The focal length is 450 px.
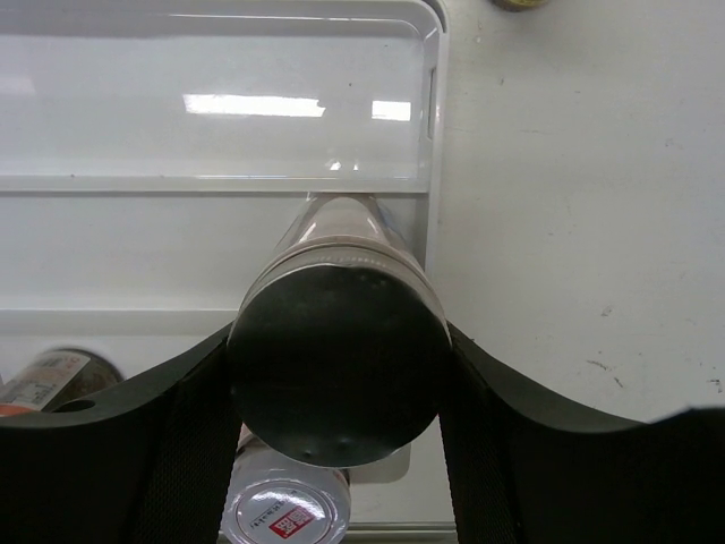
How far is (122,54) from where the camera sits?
216 millimetres

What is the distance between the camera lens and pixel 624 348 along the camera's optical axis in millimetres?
289

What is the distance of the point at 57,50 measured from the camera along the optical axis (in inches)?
8.42

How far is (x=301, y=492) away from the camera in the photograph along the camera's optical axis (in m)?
0.197

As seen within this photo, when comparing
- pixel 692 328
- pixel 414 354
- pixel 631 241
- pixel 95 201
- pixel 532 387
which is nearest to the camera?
pixel 532 387

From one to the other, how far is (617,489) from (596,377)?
0.286 metres

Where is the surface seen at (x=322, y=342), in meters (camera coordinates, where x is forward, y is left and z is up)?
(0.109, 0.010, -0.016)

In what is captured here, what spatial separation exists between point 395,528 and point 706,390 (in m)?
0.245

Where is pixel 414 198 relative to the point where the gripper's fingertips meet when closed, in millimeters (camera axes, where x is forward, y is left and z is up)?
(97, -35, 61)

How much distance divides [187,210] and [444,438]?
0.618ft

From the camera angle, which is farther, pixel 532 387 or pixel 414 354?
pixel 414 354

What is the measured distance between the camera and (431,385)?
4.46 inches

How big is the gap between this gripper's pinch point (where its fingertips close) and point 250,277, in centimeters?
12.7

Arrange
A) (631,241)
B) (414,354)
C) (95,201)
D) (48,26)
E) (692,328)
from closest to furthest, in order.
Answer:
(414,354), (48,26), (95,201), (631,241), (692,328)

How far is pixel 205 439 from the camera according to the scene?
4.10 inches

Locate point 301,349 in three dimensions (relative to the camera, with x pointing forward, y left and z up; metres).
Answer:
(0.109, 0.015, -0.017)

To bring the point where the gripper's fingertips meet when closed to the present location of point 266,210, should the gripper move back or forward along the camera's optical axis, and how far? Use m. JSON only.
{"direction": "forward", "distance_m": 0.097}

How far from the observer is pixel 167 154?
0.233 metres

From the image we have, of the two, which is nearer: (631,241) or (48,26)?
(48,26)

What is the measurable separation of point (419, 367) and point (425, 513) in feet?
0.912

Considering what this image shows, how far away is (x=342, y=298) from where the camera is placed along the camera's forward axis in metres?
0.107

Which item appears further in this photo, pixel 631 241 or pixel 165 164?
pixel 631 241

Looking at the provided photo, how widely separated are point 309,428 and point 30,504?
0.068 metres

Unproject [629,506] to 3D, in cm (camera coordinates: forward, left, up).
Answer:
(4.5, -2.7, -2.3)

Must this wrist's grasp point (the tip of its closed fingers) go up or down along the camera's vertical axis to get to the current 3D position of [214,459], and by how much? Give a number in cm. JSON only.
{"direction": "down", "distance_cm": 2.9}

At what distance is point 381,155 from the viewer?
237mm

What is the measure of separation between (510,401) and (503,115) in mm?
198
